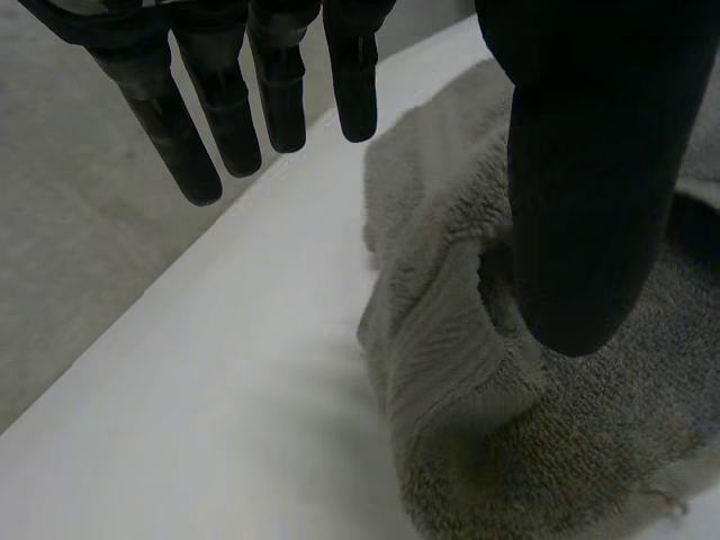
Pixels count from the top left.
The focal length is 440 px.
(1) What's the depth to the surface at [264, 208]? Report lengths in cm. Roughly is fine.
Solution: That's 60 centimetres.
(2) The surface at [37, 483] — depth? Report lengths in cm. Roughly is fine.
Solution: 37 centimetres, roughly.
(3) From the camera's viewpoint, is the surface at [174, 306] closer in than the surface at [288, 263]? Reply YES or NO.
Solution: NO
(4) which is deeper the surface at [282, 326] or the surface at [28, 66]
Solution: That's the surface at [28, 66].
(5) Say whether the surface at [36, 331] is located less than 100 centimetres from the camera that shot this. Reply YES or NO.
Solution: YES
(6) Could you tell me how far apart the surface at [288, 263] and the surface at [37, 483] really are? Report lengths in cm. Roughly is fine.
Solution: The distance is about 28 centimetres.
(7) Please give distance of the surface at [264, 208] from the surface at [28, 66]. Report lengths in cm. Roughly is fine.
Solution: Straight line: 34 centimetres.
